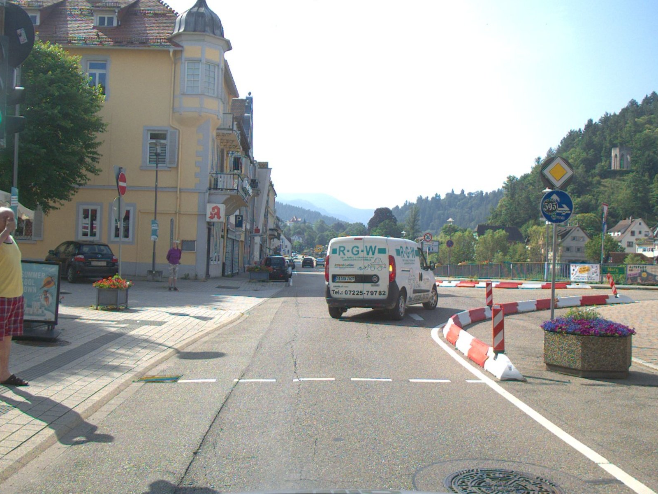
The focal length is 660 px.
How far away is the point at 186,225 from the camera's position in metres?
31.3

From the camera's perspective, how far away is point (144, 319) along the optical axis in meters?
13.9

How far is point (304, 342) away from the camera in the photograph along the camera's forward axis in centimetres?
1123

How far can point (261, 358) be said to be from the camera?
956 centimetres

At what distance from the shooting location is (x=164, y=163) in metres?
31.5

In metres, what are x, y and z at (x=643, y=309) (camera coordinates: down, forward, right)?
(1.45, 16.23, 7.59)

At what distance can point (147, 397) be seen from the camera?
7040 millimetres

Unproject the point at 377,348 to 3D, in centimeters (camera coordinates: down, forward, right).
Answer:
(154, 1063, 78)

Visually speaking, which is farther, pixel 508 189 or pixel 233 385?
pixel 508 189

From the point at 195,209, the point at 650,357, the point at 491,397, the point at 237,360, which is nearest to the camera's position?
the point at 491,397

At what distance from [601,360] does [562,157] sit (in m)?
4.73

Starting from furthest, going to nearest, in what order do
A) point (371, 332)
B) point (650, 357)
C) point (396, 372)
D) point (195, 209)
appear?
point (195, 209) > point (371, 332) > point (650, 357) > point (396, 372)

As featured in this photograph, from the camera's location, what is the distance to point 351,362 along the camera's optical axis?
30.5 feet

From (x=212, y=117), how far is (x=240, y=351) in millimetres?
22761

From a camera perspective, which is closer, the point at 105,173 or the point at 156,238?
the point at 156,238

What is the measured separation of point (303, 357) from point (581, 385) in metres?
3.70

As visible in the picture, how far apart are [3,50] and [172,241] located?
789 inches

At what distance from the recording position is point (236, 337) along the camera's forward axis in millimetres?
11882

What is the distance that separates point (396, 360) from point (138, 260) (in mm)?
23970

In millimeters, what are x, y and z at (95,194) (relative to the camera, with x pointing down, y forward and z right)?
(-2404, 31438, -11158)

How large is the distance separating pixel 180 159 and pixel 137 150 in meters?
2.16

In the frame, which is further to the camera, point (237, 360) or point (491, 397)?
point (237, 360)

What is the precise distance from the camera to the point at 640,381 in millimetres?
8324
